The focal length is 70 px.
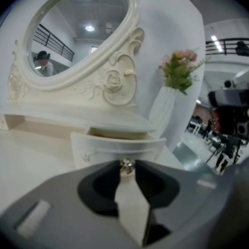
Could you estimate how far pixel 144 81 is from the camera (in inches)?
10.69

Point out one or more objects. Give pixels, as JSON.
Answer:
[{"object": "drawer", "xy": [115, 144]}]

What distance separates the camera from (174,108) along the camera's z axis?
35.8 centimetres

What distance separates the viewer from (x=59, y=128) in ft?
0.63

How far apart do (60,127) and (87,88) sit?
0.16 meters

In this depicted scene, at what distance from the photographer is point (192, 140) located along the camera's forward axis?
258.9 centimetres

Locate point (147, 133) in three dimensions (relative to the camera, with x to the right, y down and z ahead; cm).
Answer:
(5.9, 2.4, 18.6)

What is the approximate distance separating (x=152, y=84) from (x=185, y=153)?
284.5 centimetres

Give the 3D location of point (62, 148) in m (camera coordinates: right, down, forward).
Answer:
(-0.171, 0.067, 0.162)

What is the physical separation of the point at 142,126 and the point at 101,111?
0.416ft

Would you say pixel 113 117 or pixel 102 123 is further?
pixel 113 117

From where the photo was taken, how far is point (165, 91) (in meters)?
0.19

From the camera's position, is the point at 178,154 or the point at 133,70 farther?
the point at 178,154

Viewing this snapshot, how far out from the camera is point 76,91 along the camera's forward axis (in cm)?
21.3

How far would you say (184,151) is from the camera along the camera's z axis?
2.04 meters

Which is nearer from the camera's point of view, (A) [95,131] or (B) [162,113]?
(A) [95,131]

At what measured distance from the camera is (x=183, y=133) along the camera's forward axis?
479mm

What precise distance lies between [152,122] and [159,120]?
1.03 inches
